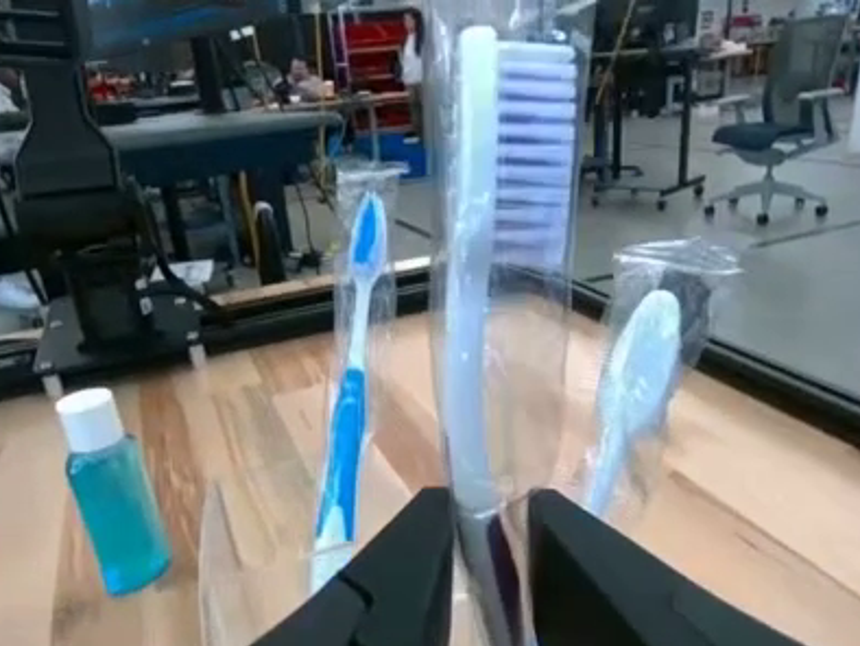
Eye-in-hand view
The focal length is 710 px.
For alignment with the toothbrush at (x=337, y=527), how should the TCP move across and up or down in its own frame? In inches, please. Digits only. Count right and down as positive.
(-1.5, 2.7)

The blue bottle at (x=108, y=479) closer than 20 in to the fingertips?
Yep.

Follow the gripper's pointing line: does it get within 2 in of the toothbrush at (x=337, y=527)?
Nope.

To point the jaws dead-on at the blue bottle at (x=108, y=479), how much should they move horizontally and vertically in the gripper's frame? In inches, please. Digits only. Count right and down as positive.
(-5.7, 3.3)

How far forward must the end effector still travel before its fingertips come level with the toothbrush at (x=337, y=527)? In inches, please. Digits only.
4.4

